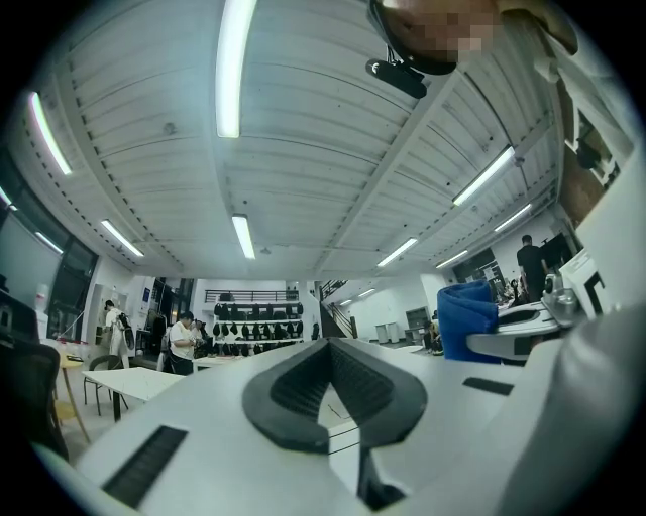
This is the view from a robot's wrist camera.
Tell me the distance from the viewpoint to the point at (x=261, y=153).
~1.38 m
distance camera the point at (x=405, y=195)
~2.12 m
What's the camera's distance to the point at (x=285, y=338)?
~3.03 m
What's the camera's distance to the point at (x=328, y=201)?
~2.16 m
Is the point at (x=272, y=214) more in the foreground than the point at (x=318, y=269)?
yes
